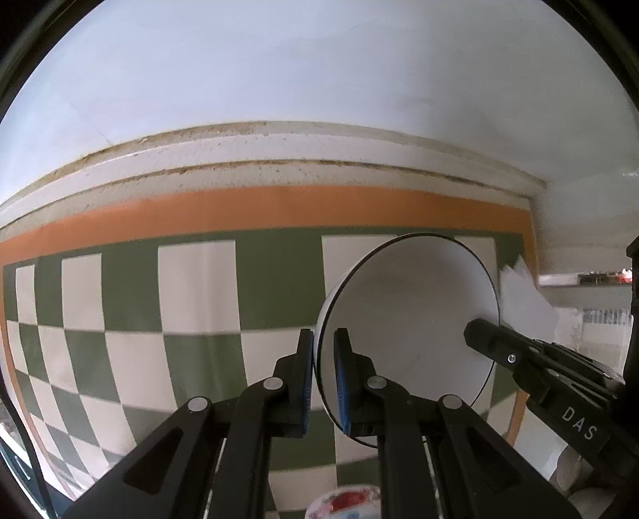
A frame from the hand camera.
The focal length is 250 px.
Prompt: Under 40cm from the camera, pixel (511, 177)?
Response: yes

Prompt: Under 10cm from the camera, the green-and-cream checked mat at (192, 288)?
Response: no

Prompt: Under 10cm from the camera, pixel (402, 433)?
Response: yes

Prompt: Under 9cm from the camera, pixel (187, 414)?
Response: yes

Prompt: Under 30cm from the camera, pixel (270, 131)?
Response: yes

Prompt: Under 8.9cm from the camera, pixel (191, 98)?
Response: no

